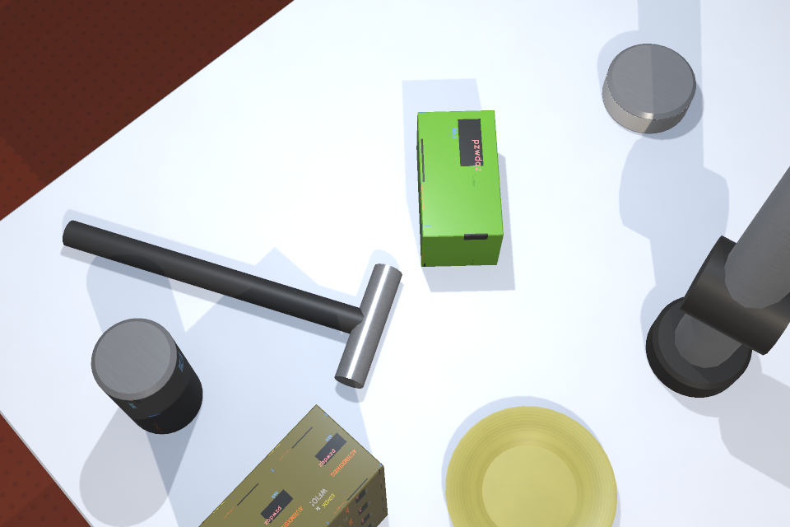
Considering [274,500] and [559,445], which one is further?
[559,445]

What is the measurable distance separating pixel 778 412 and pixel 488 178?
1.062ft

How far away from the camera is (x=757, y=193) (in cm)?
98.0

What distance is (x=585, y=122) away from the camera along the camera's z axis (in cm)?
101.0

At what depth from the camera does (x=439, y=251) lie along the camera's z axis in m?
0.920

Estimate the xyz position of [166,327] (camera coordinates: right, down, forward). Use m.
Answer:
(-0.206, 0.058, 0.933)

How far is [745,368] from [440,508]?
0.285m

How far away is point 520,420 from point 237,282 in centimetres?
27.7

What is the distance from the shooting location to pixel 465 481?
86.7cm

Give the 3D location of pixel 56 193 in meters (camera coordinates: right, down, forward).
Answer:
(-0.322, -0.067, 0.985)

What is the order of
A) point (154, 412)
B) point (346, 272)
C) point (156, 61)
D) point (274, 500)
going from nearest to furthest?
point (274, 500), point (154, 412), point (346, 272), point (156, 61)

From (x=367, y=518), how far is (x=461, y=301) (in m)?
0.237

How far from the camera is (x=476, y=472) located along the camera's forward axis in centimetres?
87.3

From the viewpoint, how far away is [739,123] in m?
1.009

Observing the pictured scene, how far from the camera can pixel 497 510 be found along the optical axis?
0.865 metres

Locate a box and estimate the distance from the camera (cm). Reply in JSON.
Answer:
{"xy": [458, 188], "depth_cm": 90.7}

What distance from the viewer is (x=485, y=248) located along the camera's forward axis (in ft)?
3.005

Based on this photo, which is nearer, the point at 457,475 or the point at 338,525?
the point at 338,525
